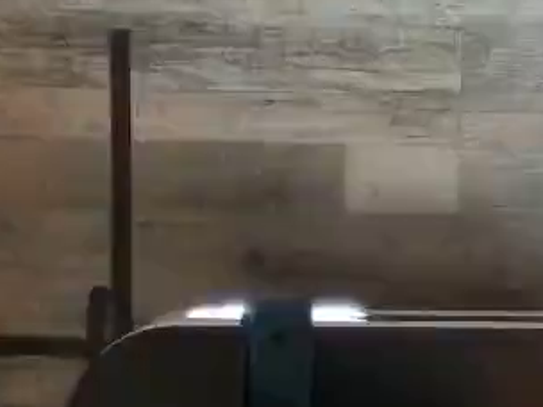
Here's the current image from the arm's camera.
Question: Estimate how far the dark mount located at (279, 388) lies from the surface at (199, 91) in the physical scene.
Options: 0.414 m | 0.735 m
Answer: 0.414 m

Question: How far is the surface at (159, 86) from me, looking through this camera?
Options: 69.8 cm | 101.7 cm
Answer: 101.7 cm

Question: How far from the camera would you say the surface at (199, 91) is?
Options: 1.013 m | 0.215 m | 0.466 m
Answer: 1.013 m

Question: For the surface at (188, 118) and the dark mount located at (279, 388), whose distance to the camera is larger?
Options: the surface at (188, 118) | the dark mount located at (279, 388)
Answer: the surface at (188, 118)

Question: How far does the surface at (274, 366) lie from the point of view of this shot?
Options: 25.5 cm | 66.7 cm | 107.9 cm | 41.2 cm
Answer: 66.7 cm

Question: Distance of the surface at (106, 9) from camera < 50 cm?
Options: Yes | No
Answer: No

